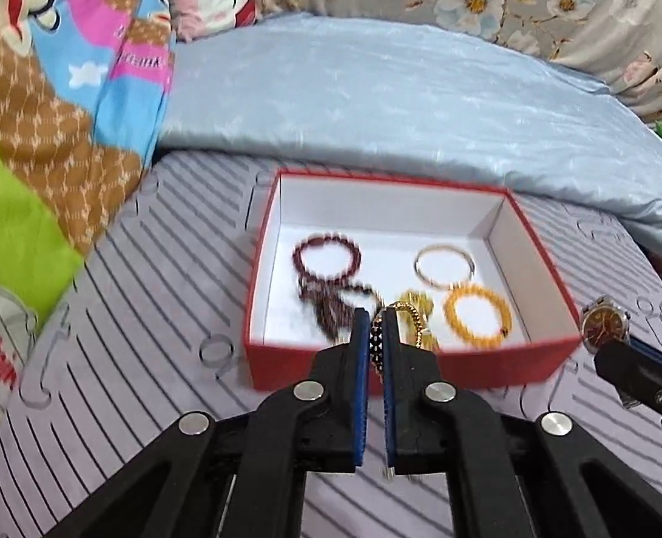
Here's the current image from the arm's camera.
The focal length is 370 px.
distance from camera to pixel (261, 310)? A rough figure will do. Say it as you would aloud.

twenty-seven centimetres

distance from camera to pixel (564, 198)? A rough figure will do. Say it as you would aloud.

forty-five centimetres

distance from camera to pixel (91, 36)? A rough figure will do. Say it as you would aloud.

forty centimetres

